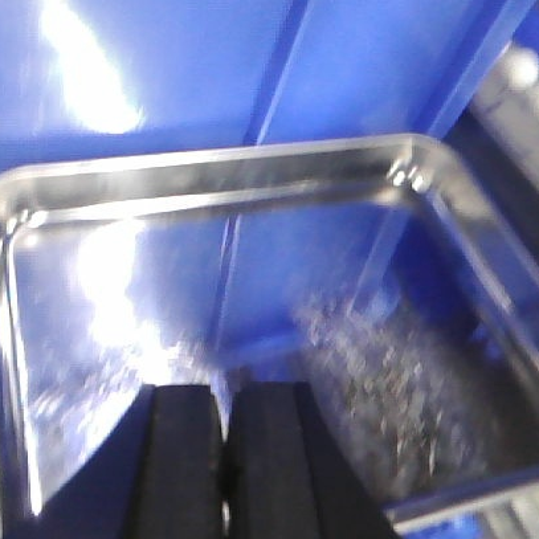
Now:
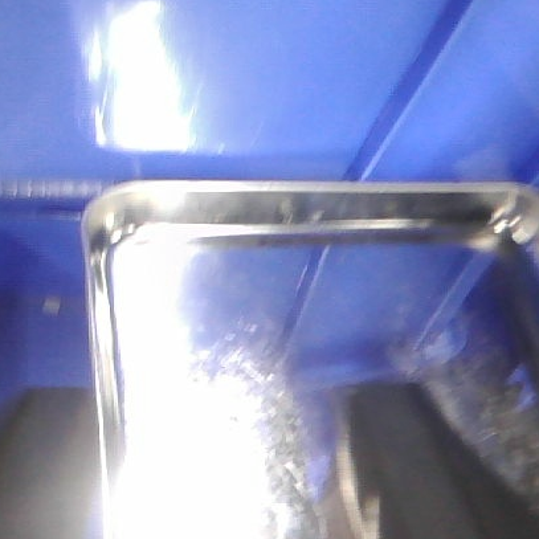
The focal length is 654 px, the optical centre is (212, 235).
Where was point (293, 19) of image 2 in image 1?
out of view
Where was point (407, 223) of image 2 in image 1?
[312, 183]
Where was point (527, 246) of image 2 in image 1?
[426, 196]
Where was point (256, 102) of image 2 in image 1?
[133, 74]
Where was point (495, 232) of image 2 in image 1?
[396, 184]
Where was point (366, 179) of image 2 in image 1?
[262, 143]
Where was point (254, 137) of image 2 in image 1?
[141, 110]
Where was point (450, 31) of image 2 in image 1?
out of view
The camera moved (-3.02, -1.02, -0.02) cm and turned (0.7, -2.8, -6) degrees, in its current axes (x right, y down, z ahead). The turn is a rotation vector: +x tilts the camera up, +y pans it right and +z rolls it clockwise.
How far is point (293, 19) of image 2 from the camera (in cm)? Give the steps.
Match in image 1: out of view, so can't triangulate
Depth by eye ≈ 23.6 cm
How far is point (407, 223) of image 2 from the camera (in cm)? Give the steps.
Match in image 1: (312, 183)
Lens distortion: small
Corrected for the turn = (312, 183) rotated by (-0.7, 2.8, 6) degrees = (349, 203)
Parallax in x = 349 - 407 = -58 px
Pixels from centre = 349 - 212 = 137 px
Depth = (focal length · move right - pixels from centre · move ahead) / parallax = (654 · (-3.02) - 137 · (-0.02)) / (-58) = (-1975.08 - (-2.74)) / (-58) = -1972.34 / (-58) = 34.0 cm
